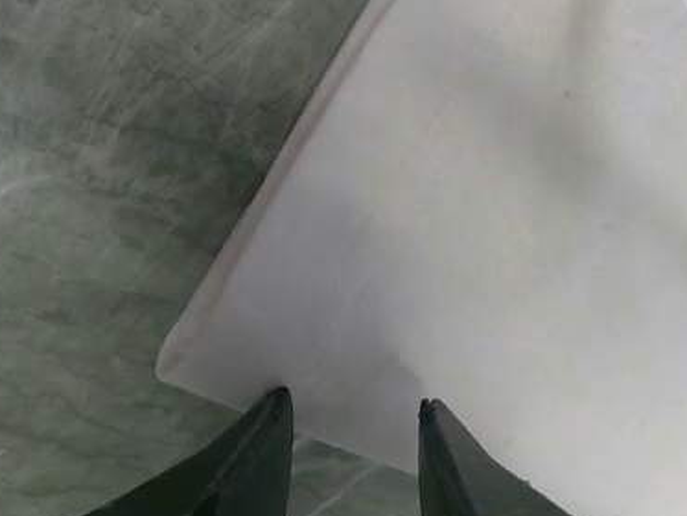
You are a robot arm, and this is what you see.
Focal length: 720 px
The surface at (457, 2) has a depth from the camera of thirteen centimetres.
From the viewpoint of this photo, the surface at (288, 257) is fourteen centimetres away.
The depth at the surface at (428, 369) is sixteen centimetres.
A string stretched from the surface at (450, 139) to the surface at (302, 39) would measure three centimetres.
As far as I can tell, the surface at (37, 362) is fourteen centimetres from the camera.
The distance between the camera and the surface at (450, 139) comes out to fourteen centimetres.
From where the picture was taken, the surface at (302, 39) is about thirteen centimetres away.
